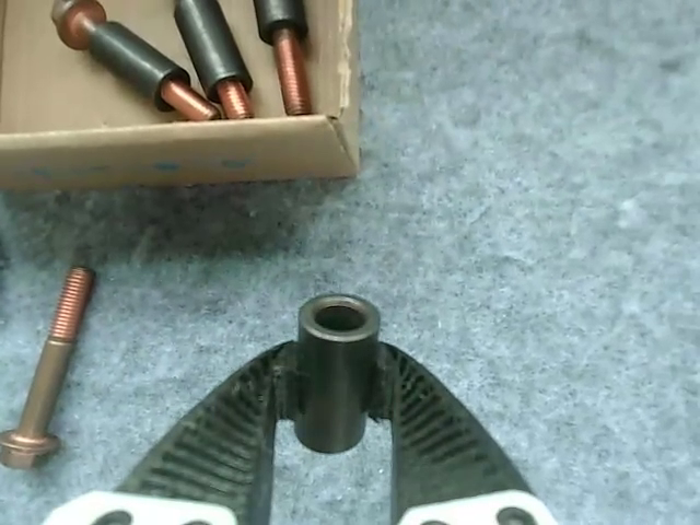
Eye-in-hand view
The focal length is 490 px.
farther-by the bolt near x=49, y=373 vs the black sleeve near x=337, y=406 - 3.0 inches
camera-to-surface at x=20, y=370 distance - 7.6 inches
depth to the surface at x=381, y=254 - 7.0 inches
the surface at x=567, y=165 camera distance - 6.8 inches
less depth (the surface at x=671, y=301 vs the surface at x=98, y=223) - the surface at x=671, y=301
